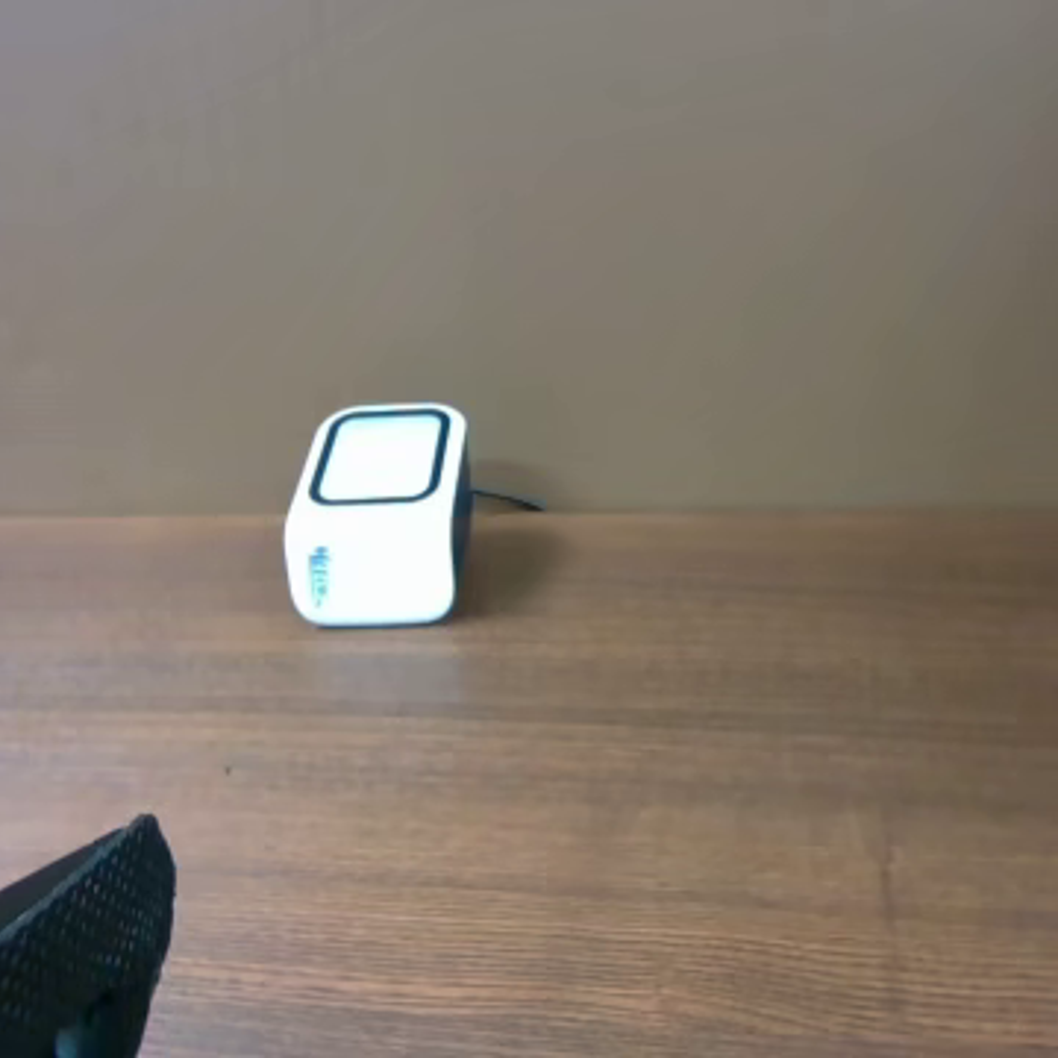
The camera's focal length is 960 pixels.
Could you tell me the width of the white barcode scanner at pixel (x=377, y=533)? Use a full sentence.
A grasp on the white barcode scanner at pixel (x=377, y=533) requires a jaw opening of about 96 millimeters.
